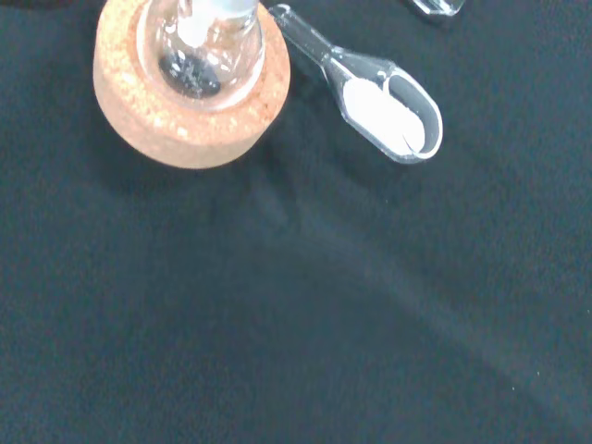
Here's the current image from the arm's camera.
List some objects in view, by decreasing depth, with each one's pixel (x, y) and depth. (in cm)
1. white powder: [380, 114], 28.2 cm
2. clear glass weighing funnel: [381, 101], 28.2 cm
3. cork ring stand: [166, 131], 21.8 cm

